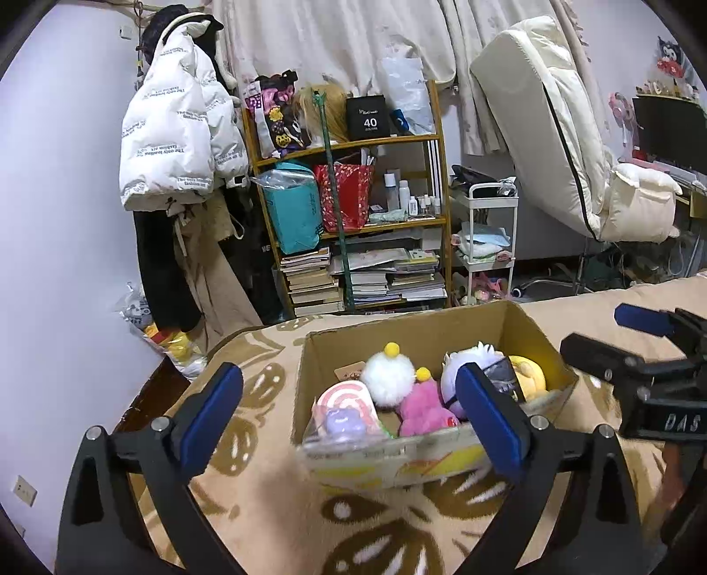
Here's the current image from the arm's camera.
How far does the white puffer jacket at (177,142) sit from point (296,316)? 82.6 cm
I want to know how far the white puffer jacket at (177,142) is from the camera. 53.8 cm
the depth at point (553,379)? 19.8 cm
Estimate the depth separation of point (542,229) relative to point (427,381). 92.3 cm
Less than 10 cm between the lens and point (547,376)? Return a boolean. false
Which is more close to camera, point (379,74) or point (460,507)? point (460,507)
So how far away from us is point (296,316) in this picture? 115.0 cm
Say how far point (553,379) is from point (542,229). 138.7 cm
